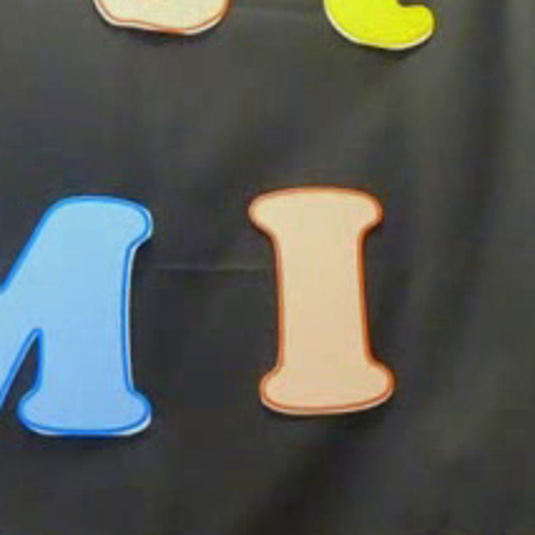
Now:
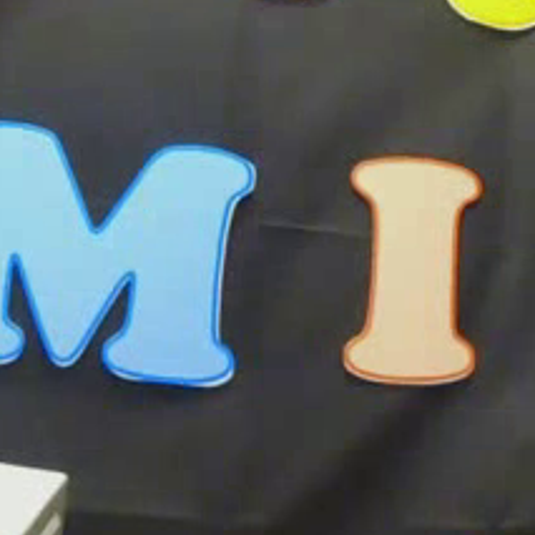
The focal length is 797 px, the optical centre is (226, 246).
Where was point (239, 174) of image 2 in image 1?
[136, 221]
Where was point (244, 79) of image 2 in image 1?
[133, 124]
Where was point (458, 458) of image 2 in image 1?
[385, 482]
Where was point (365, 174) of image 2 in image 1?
[263, 208]
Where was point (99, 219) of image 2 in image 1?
[0, 278]
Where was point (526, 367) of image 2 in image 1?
[445, 386]
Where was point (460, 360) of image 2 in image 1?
[378, 384]
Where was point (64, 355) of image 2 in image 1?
out of view
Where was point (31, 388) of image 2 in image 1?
out of view
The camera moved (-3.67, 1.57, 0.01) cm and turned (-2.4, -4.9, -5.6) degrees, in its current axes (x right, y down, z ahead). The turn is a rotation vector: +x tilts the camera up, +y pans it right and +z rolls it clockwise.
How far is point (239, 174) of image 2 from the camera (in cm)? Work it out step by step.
Match in image 1: (136, 221)
Lens distortion: too large to triangulate
Depth ≈ 92.1 cm
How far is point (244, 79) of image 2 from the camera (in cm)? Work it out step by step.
Match in image 1: (133, 124)
Lens distortion: too large to triangulate
Depth ≈ 94.9 cm
